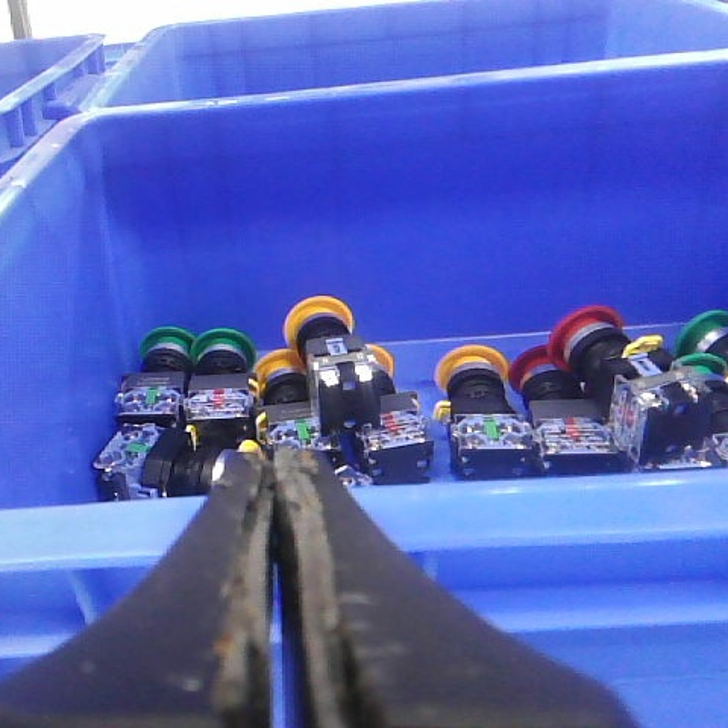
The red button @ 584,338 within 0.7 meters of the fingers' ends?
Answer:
yep
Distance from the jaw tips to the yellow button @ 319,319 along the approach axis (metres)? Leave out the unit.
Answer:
0.281
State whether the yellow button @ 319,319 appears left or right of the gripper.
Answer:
right
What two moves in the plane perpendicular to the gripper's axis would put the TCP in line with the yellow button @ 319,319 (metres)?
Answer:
0.030 right / 0.061 down
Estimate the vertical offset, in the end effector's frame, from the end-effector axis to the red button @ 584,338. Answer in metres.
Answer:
0.060 down
